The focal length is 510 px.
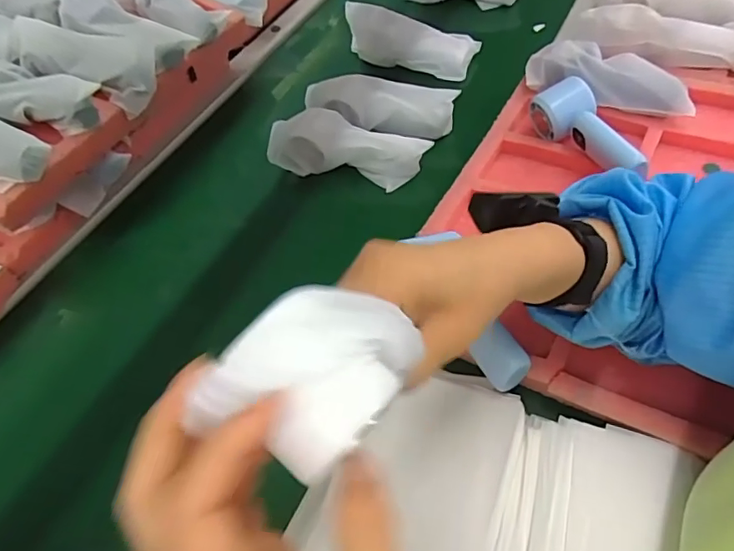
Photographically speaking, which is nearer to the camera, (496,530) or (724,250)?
(724,250)

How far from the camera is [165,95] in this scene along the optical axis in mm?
734

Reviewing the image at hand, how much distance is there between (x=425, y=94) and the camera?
23.82 inches

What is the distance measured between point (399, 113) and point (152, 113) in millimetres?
356

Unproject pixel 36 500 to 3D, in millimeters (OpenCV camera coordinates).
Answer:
(-269, 185, 443)

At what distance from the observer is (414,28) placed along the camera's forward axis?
70.2 cm

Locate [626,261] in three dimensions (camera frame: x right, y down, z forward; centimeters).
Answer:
(17.5, -0.9, 32.9)

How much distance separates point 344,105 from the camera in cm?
63.0

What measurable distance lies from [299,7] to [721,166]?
0.69 metres

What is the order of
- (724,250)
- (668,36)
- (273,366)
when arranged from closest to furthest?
(273,366) < (724,250) < (668,36)

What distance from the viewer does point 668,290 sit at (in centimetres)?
31.6

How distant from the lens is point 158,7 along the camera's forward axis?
683mm

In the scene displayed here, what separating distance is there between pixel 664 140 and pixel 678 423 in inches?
12.71

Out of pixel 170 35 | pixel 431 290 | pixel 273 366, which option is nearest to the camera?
pixel 273 366

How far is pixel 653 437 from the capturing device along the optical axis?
1.199 feet

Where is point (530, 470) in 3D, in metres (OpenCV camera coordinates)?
(0.123, 0.146, 0.374)

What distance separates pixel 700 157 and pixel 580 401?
320 mm

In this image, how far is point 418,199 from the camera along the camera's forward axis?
0.65 metres

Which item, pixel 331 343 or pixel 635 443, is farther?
pixel 635 443

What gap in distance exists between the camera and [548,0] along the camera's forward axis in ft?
3.05

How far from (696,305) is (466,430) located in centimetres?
18.9

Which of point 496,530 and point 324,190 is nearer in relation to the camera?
point 496,530

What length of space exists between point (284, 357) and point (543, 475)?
276 mm
